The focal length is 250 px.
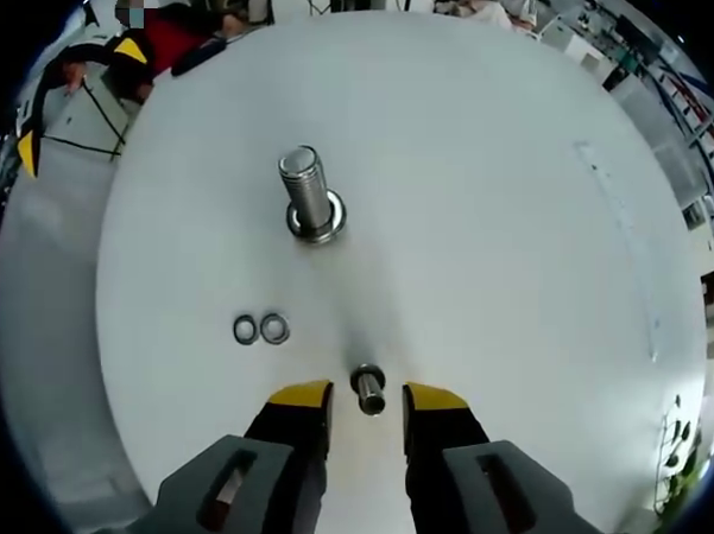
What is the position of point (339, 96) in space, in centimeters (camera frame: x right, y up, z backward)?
(-1.7, 16.4, -20.2)

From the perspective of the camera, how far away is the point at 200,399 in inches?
5.03

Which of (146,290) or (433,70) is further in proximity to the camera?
(433,70)

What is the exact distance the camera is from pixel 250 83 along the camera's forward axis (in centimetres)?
21.8

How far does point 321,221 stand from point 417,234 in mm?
63

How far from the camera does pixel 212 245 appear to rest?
0.16 metres

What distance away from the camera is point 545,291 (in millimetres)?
148

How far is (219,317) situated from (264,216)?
0.07 m

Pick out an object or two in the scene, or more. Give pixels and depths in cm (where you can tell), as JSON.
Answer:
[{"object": "small upright bolt", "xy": [368, 388]}, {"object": "large upright bolt", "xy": [309, 196], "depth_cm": 11.2}]

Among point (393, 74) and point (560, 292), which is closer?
point (560, 292)

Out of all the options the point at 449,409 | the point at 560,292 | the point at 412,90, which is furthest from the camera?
the point at 412,90

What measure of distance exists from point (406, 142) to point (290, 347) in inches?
6.78

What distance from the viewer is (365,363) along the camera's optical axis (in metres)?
0.14

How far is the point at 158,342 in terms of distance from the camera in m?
0.14

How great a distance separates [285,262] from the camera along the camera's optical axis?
0.15 metres

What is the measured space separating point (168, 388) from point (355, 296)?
0.15 metres

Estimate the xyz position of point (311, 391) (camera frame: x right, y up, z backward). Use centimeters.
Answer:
(-1.8, -4.8, -8.9)

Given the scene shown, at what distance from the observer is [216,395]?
0.424 ft
